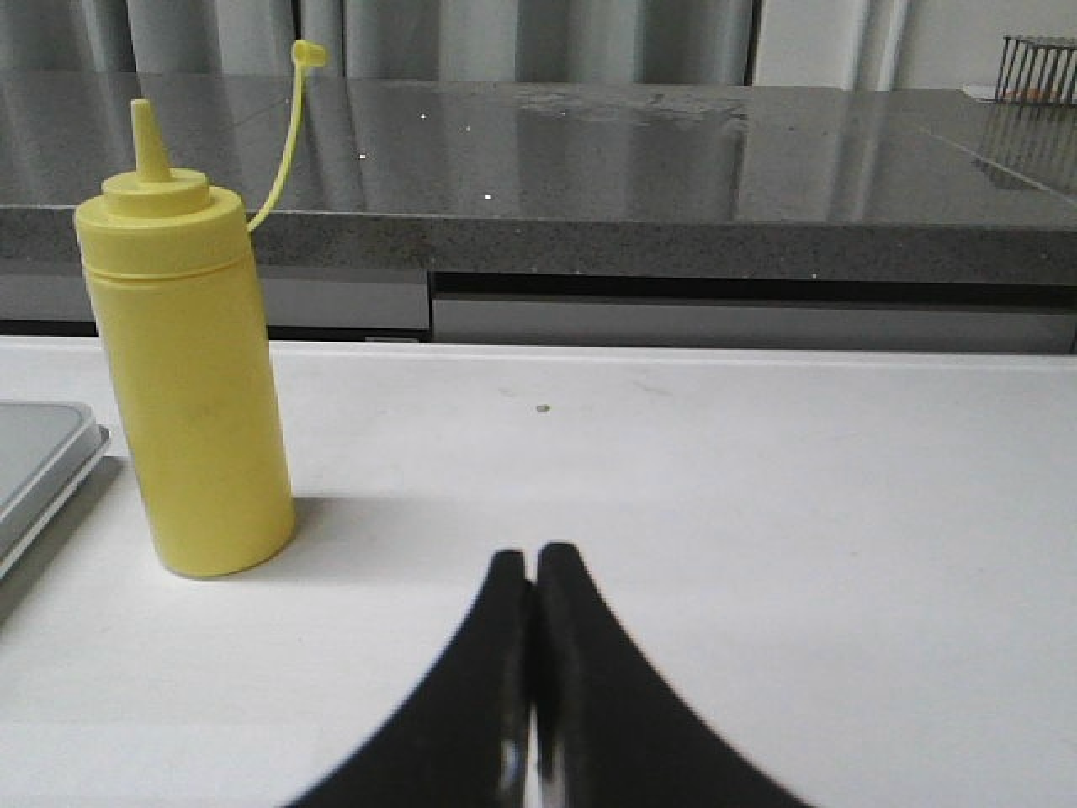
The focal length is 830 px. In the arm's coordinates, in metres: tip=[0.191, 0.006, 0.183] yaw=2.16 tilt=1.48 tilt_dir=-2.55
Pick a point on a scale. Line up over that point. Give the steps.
Scale: pixel (51, 441)
Spot straight below the gripper: below the image
Gap right in the image ≈ -0.243 m
Gap up in the image ≈ 0.260 m
Image right, in the arm's axes = (cos(yaw), sin(yaw)) = (cos(2.16), sin(2.16)) = (-0.556, 0.831)
Image up, in the arm's axes = (-sin(yaw), cos(yaw)) = (-0.831, -0.556)
Move = gap right × image right + gap up × image up = -0.243 × (-0.556, 0.831) + 0.260 × (-0.831, -0.556) = (-0.081, -0.346) m
Target = tip + move = (0.191, 0.006) + (-0.081, -0.346) = (0.110, -0.340) m
Length of the move = √((-0.081)² + (-0.346)²) = 0.355 m
Lined up before the move (within 0.02 m)? 0.355 ≥ 0.02, so no
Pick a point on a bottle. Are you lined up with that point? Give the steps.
Bottle: pixel (174, 287)
Spot straight below the gripper: below the image
Gap right in the image ≈ -0.140 m
Gap up in the image ≈ 0.204 m
Image right, in the arm's axes = (cos(yaw), sin(yaw)) = (cos(2.16), sin(2.16)) = (-0.556, 0.831)
Image up, in the arm's axes = (-sin(yaw), cos(yaw)) = (-0.831, -0.556)
Move = gap right × image right + gap up × image up = -0.140 × (-0.556, 0.831) + 0.204 × (-0.831, -0.556) = (-0.092, -0.230) m
Target = tip + move = (0.191, 0.006) + (-0.092, -0.230) = (0.099, -0.224) m
Length of the move = √((-0.092)² + (-0.230)²) = 0.248 m
Lined up (within 0.02 m)? 0.248 ≥ 0.02, so no
